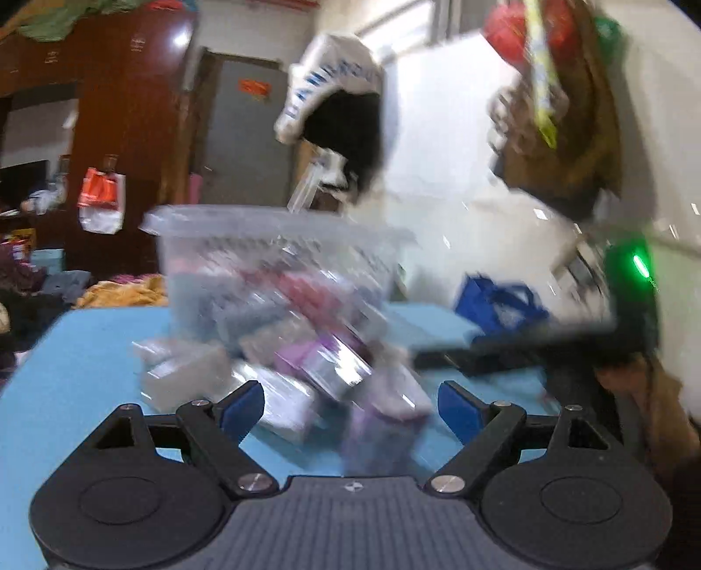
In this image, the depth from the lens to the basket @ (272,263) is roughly 11 inches.
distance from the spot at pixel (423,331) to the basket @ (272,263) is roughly 9 inches
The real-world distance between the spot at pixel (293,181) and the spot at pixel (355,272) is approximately 103 inches.
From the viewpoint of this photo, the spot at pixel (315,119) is 47 inches away.
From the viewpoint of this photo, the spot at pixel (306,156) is 98 inches away.
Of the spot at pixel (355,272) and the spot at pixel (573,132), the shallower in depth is the spot at pixel (355,272).
